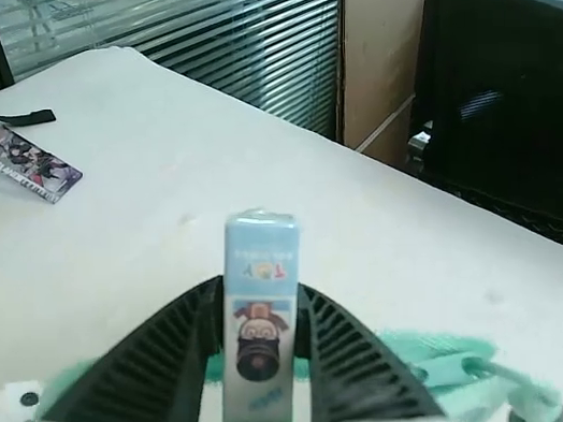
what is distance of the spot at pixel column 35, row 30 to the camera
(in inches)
26.8
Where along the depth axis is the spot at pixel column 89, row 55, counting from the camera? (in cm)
71.4
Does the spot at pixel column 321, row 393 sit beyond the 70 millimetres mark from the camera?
Yes
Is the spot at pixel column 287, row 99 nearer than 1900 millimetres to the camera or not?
Yes
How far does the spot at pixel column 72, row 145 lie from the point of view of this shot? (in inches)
21.5
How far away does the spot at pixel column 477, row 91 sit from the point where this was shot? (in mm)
577
